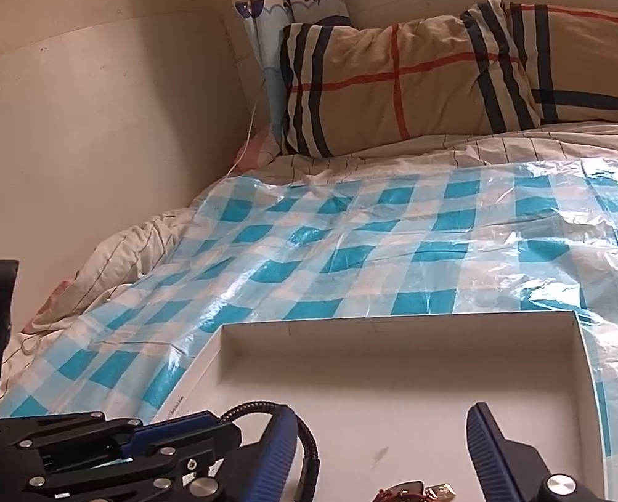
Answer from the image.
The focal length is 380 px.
closer to camera: the spot at (336, 310) or the spot at (112, 335)?
[A] the spot at (336, 310)
[B] the spot at (112, 335)
[A]
Of the two, the spot at (210, 227) and the spot at (239, 85), which is closest to the camera?
[A] the spot at (210, 227)
[B] the spot at (239, 85)
[A]
Tell me the distance between the spot at (112, 335) and the spot at (495, 196).
[A] 12 inches
[B] 42 inches
[C] 78 inches
[D] 23 inches
[D]
is the spot at (329, 405) closer than 5 inches to the camera
[A] Yes
[B] No
[B]
Hey, which is nearer the camera, the spot at (495, 196) or the spot at (543, 56)?
[A] the spot at (543, 56)
[B] the spot at (495, 196)
[B]
The spot at (239, 85) to the spot at (210, 227), how far?
[A] 30 inches
[B] 10 inches
[C] 17 inches
[D] 52 inches
[A]
